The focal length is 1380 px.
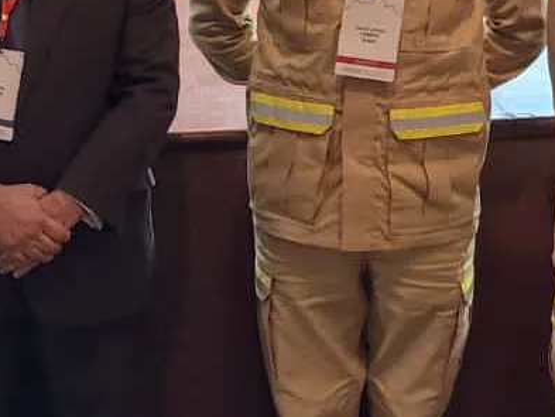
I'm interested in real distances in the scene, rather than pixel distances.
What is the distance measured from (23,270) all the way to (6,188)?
0.11m

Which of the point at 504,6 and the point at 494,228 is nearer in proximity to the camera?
the point at 504,6

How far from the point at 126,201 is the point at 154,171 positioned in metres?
0.39

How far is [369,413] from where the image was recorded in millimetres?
2347

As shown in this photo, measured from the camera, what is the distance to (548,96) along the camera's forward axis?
8.33 ft

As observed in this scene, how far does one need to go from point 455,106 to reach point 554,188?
1.70 feet

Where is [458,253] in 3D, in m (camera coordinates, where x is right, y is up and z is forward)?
(0.26, -0.06, 1.99)

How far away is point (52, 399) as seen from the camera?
77.8 inches

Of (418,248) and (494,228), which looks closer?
(418,248)

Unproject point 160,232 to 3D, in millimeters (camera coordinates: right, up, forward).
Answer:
(-197, -40, 2312)

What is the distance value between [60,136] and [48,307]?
0.23 metres

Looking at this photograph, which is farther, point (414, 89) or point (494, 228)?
point (494, 228)

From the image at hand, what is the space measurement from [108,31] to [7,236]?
311 millimetres

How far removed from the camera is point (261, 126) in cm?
198

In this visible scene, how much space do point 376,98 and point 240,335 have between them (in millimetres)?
642

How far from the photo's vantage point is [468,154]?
1956mm

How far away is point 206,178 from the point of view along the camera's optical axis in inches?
90.7

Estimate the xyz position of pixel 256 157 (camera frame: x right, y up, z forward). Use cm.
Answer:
(-3, 7, 199)

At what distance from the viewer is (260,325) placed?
2093 millimetres

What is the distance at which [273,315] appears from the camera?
6.68ft

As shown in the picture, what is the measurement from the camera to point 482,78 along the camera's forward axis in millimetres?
1969
